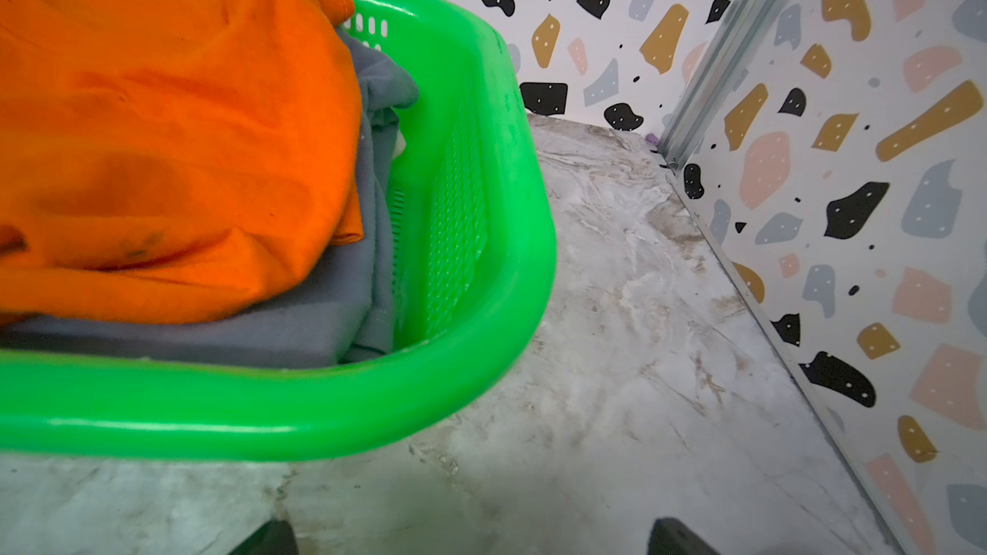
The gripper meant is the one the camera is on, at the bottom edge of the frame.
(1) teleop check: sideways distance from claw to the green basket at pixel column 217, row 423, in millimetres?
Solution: I need to move sideways to line up with the green basket at pixel column 217, row 423, and the move is 43 millimetres to the left.
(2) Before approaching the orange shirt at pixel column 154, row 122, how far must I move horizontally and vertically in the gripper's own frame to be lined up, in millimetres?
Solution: In the gripper's own frame, pointing the fingers straight at the orange shirt at pixel column 154, row 122 calls for a shift of 131 millimetres to the left and 89 millimetres up.
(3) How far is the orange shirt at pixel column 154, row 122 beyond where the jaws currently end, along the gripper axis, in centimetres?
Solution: In the gripper's forward direction, the gap from the tips to the orange shirt at pixel column 154, row 122 measures 10.6 centimetres.
